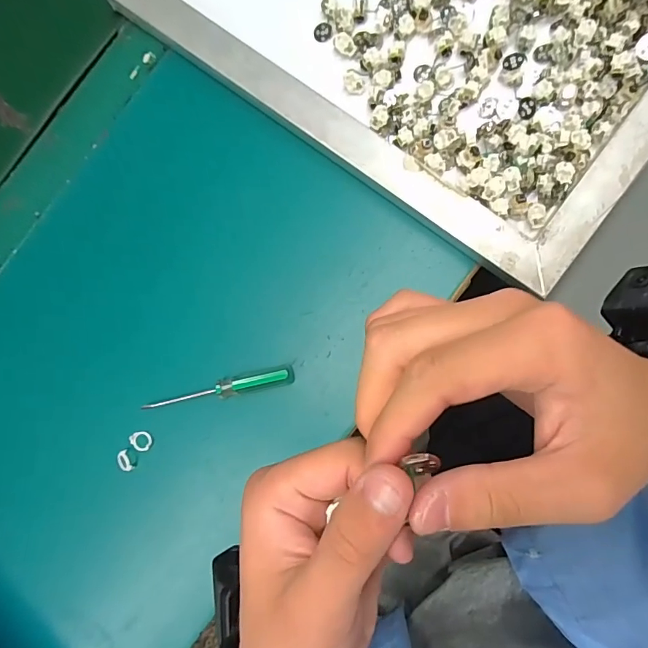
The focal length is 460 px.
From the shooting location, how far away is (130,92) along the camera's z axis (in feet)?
1.28

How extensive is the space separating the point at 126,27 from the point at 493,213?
33.8cm

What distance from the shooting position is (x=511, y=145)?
0.33 m

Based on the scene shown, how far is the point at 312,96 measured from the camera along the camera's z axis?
1.150ft

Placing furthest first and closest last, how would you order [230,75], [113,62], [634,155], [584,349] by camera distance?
[113,62]
[230,75]
[634,155]
[584,349]

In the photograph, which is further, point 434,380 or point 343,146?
point 343,146

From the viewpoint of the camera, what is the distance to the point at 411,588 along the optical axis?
417 millimetres

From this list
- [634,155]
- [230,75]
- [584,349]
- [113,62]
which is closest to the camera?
[584,349]

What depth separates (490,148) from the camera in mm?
337

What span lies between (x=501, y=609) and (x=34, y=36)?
0.60 m

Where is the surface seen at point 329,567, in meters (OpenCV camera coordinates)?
(0.003, 0.079, 0.143)

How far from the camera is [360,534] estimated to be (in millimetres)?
139

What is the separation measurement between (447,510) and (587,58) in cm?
34.5

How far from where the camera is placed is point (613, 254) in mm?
1279

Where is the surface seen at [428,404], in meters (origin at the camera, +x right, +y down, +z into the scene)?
(0.035, 0.026, 0.143)

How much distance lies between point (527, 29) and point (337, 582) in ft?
1.27

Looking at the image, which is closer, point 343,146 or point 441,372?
point 441,372

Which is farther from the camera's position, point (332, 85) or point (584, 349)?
point (332, 85)

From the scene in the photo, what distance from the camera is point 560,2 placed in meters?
0.34

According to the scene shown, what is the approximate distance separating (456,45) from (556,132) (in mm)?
101

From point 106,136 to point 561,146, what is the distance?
35.5cm

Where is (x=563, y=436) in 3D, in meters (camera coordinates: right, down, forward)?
(0.083, 0.039, 0.149)

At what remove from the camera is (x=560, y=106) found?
0.33m
